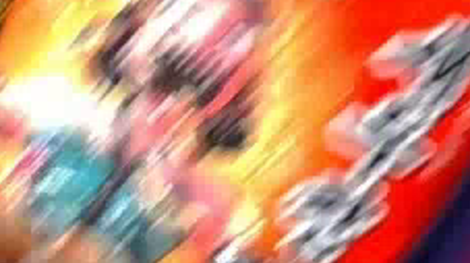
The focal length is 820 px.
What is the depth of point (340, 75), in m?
0.251
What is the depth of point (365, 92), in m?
0.252
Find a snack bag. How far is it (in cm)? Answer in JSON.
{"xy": [268, 42], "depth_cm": 25.0}
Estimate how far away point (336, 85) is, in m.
0.251
